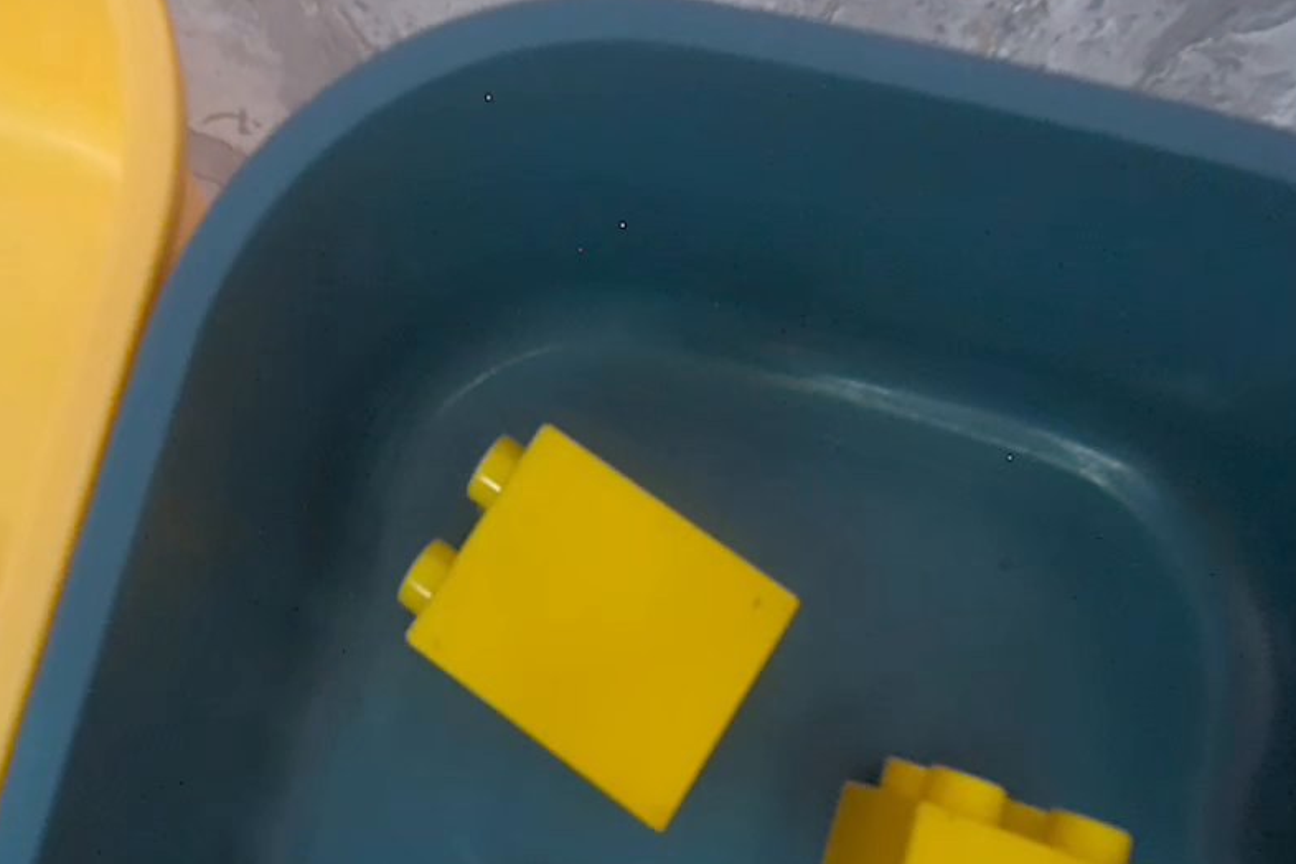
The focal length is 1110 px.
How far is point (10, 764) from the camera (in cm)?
10.5
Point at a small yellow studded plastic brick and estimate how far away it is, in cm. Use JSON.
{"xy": [589, 612], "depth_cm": 13.8}
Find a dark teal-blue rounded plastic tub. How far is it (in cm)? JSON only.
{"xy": [1260, 523], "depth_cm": 15.6}
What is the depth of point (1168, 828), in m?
0.162
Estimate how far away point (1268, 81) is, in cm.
18.5
